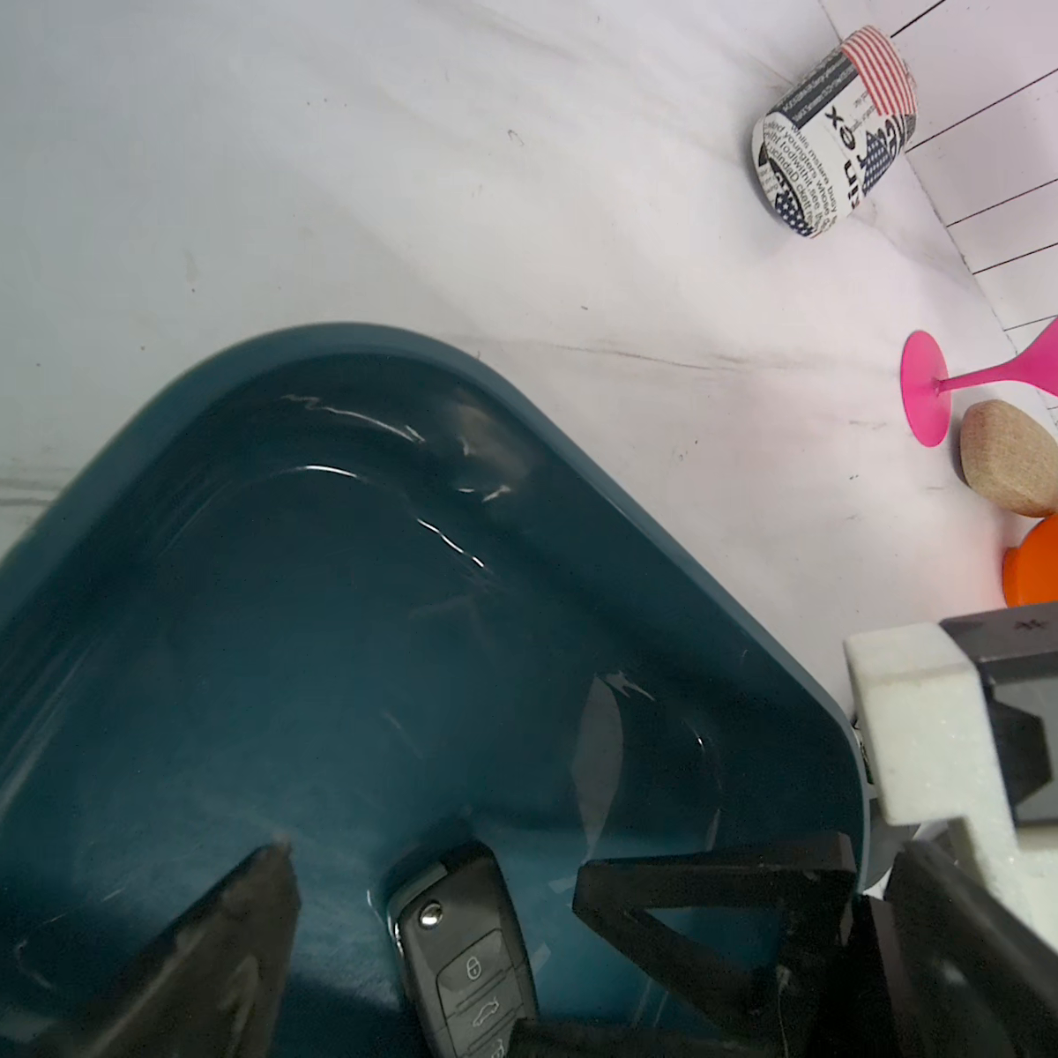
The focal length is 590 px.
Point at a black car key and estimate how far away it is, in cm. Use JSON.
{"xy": [455, 927], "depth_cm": 16.3}
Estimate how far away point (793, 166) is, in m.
0.273
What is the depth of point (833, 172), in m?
0.277
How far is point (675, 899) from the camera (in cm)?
17.0
